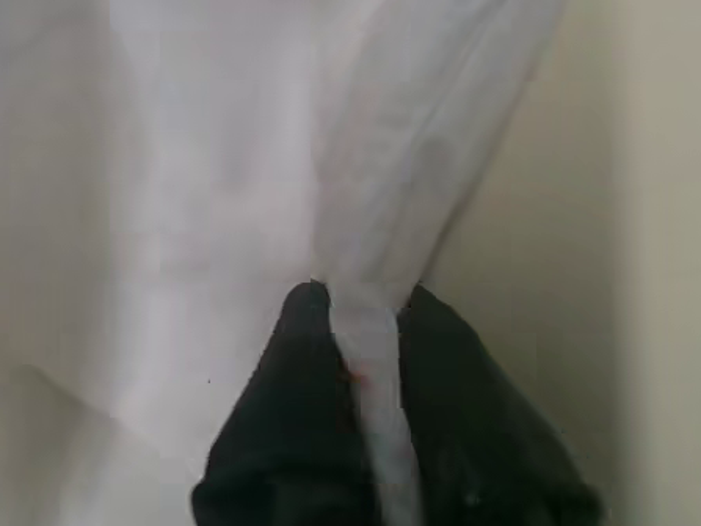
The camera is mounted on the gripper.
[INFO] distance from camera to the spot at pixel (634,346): 8 cm.
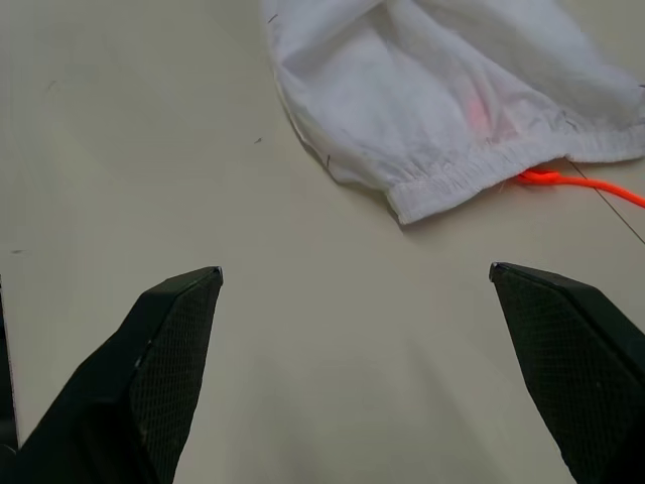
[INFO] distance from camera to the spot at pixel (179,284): 8 cm.
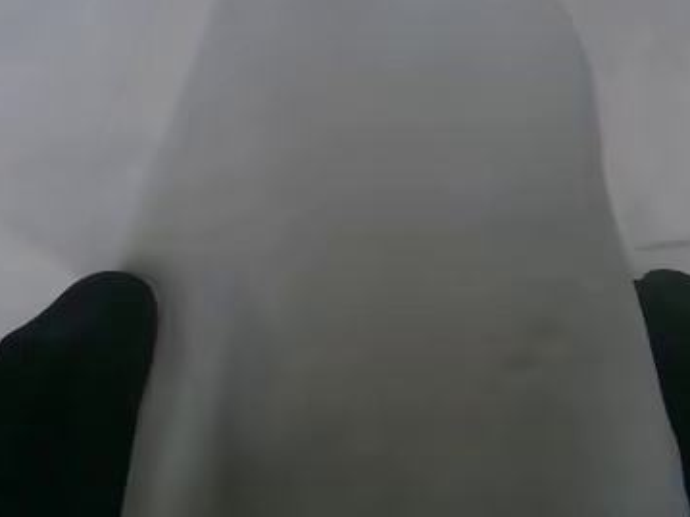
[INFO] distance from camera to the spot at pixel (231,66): 10 cm.
